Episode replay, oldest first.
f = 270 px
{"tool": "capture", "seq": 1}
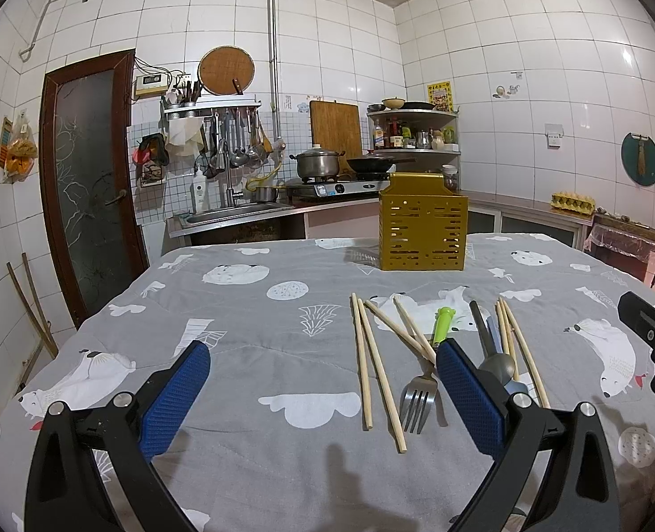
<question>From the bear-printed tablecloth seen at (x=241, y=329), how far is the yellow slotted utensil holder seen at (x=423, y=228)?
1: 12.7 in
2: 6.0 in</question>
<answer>1</answer>
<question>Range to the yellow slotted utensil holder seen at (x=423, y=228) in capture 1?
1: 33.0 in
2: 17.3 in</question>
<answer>2</answer>
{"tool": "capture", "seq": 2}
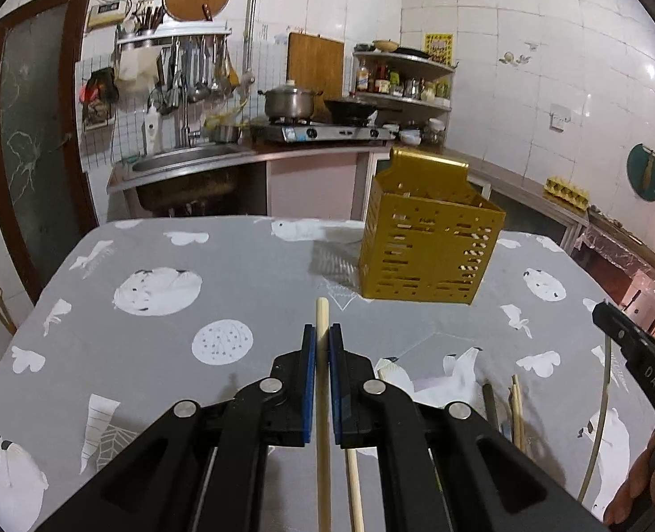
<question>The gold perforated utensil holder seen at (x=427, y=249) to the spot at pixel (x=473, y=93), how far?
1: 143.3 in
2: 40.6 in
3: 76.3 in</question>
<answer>3</answer>
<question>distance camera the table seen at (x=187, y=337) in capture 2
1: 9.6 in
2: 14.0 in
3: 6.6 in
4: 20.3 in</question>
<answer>1</answer>
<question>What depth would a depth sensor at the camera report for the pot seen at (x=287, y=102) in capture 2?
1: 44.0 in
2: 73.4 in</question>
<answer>1</answer>
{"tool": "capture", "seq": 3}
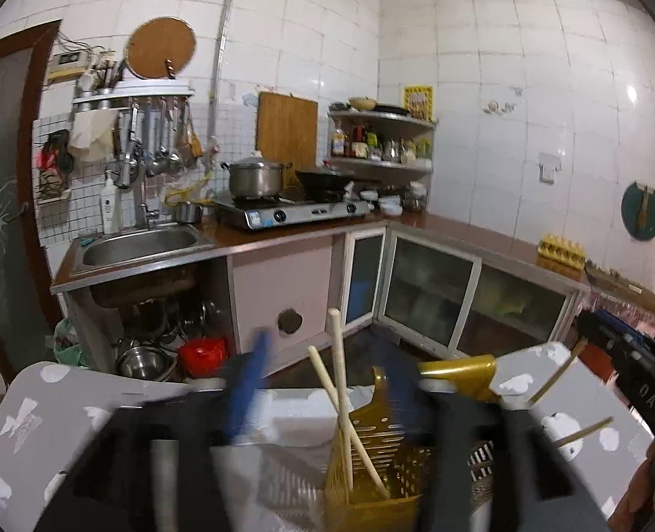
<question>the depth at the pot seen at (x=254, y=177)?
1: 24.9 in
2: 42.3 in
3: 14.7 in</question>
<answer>2</answer>
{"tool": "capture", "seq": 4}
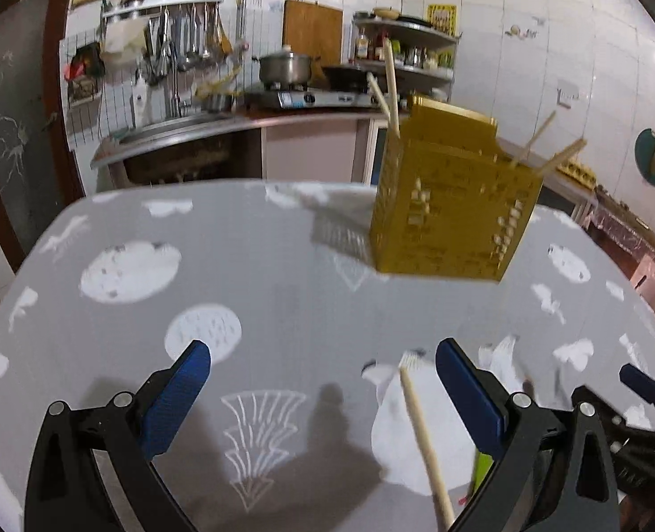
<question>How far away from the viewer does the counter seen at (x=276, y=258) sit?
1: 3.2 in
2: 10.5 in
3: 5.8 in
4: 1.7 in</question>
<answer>2</answer>
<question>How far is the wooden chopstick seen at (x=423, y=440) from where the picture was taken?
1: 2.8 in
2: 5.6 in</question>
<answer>2</answer>
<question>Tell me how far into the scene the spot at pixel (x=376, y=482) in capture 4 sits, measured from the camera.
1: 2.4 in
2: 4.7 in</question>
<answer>2</answer>
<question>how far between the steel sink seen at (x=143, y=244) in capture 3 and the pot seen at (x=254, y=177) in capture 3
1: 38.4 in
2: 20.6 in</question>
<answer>2</answer>
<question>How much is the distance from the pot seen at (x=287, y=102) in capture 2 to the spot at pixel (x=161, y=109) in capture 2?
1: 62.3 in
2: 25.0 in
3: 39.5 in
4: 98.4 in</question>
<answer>2</answer>
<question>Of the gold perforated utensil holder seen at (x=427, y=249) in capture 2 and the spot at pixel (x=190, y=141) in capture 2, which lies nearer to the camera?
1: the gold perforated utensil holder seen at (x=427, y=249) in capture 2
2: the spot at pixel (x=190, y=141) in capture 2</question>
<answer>1</answer>
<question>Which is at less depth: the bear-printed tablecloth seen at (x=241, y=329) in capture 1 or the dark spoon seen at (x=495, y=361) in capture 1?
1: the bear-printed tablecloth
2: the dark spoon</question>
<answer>2</answer>
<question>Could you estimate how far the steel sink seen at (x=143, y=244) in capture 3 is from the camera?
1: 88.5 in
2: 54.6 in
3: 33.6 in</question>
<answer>3</answer>
